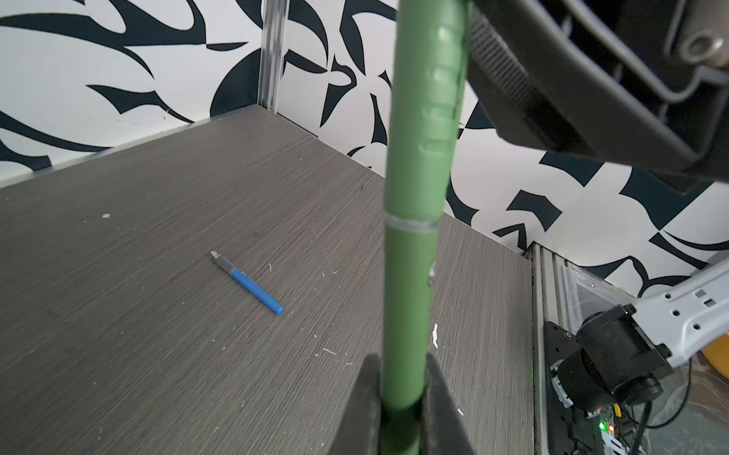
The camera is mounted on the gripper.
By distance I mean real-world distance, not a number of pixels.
- Work out how far the spot at pixel (259, 452) is from the spot at pixel (185, 112).
- ~575mm
- Say the depth of the spot at pixel (255, 11).
- 628mm from the camera.
- I need to know which is nearer the camera, the spot at pixel (661, 18) or the spot at pixel (194, 368).
- I'd say the spot at pixel (661, 18).
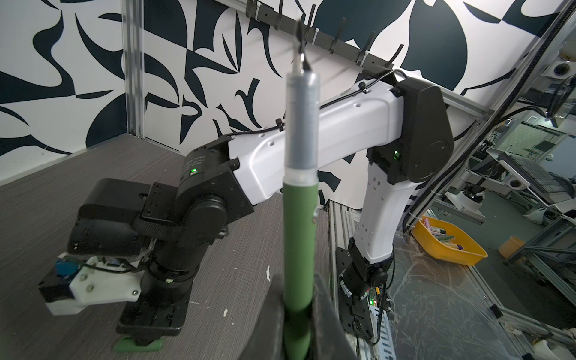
- Work out how far the green pen cap located at (153, 346) is from the dark green pen located at (299, 237).
- ~371mm
- Say the depth of the dark green pen located at (299, 237).
- 64mm from the camera.
- I need to know which is nearer the camera, the green pen cap located at (153, 346) or the spot at pixel (383, 64).
- I'd say the green pen cap located at (153, 346).
